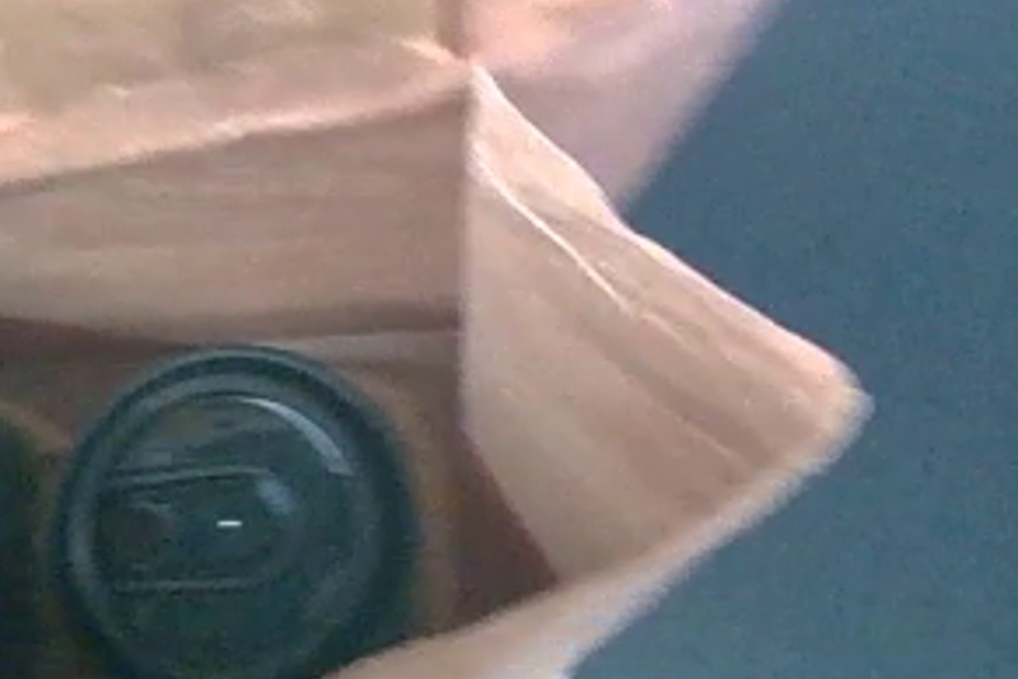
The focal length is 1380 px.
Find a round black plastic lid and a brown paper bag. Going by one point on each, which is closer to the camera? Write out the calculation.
Round black plastic lid: at (236, 530), depth ≈ 31.6 cm
Brown paper bag: at (337, 110), depth ≈ 21.3 cm
Comparison: 21.3 < 31.6
Answer: brown paper bag
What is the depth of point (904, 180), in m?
0.489
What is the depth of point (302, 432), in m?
0.323
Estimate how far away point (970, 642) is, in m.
0.425
